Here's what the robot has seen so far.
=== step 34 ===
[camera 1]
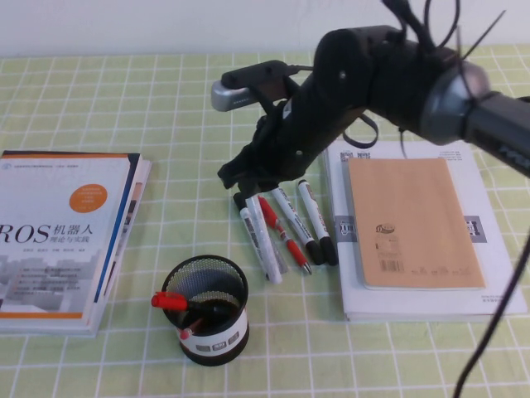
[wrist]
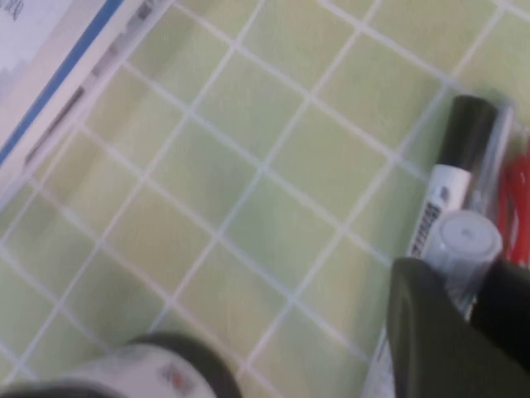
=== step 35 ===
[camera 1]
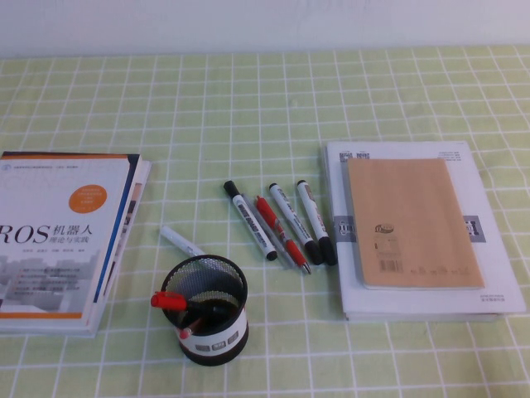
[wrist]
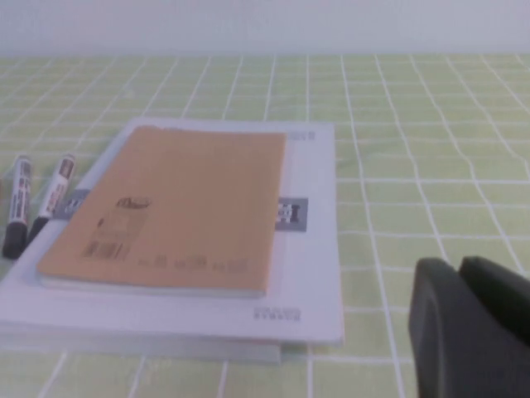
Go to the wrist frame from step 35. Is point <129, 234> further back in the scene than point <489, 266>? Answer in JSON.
{"result": true}
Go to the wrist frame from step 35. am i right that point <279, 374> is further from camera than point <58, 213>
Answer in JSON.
{"result": false}
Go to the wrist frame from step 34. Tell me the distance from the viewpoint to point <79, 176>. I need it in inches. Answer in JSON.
{"result_in": 10.6}
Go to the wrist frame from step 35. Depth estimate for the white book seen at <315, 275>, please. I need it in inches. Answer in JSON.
{"result_in": 12.4}
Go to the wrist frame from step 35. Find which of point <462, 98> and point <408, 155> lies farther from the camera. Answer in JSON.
{"result": "point <462, 98>"}
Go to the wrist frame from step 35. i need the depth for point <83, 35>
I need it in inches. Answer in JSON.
{"result_in": 30.4}
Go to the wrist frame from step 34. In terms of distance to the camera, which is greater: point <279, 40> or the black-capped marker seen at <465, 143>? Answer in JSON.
{"result": "point <279, 40>"}
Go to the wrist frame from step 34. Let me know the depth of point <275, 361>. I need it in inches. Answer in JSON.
{"result_in": 9.3}
